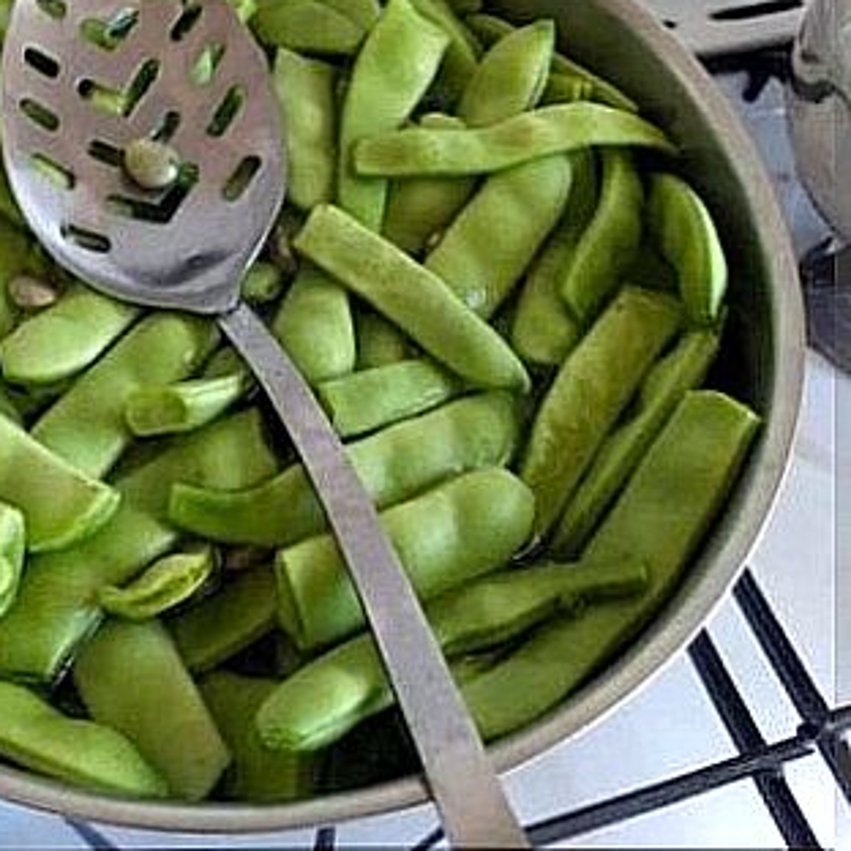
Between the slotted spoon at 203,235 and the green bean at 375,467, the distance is 76 millimeters.
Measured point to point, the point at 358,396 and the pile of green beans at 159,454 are 49 millimeters apart.
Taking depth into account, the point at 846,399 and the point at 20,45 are 245 millimeters apart.
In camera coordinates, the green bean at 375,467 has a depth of 776 millimeters.
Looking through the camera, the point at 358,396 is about 787 millimeters away.
